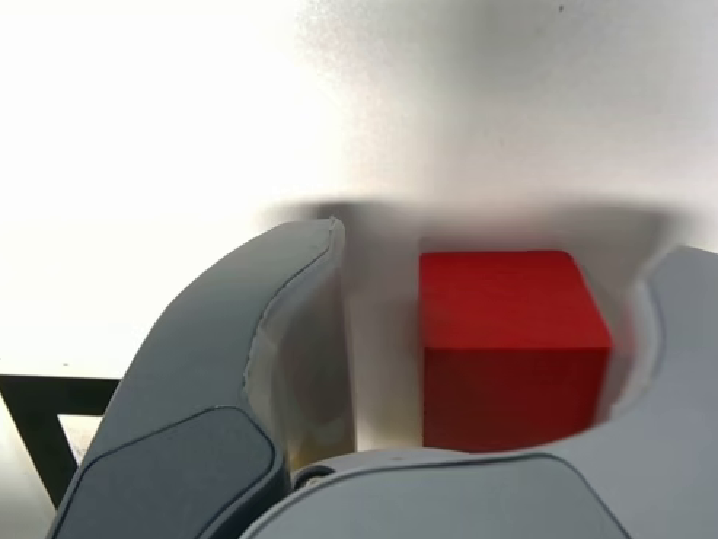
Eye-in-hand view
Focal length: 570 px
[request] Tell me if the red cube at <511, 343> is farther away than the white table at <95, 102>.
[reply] Nope
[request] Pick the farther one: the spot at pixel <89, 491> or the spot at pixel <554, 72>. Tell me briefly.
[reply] the spot at pixel <554, 72>
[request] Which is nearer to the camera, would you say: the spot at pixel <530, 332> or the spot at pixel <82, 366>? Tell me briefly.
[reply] The spot at pixel <530, 332> is the nearer one.
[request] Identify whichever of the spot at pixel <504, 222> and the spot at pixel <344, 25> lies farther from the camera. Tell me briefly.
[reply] The spot at pixel <504, 222> is farther.
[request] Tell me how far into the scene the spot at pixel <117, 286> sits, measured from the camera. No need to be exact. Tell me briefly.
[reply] Depth: 17 cm.
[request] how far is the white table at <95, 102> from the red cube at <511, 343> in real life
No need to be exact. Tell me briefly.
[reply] Best guess: 11 cm.
